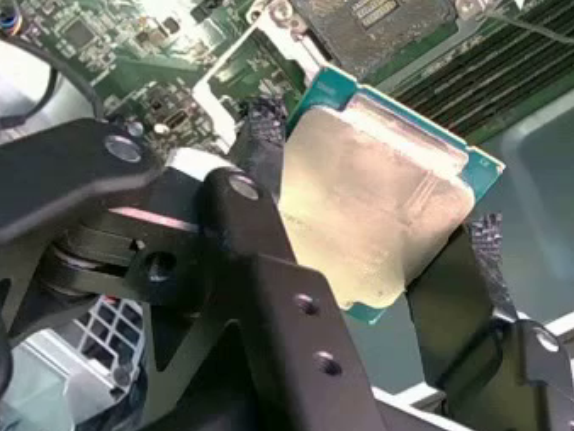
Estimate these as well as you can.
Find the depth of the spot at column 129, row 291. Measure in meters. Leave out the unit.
0.105
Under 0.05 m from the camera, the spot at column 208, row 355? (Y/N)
N
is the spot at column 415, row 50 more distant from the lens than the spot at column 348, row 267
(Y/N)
Y
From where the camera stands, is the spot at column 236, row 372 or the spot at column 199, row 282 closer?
spot at column 236, row 372
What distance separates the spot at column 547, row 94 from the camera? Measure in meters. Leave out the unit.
0.330
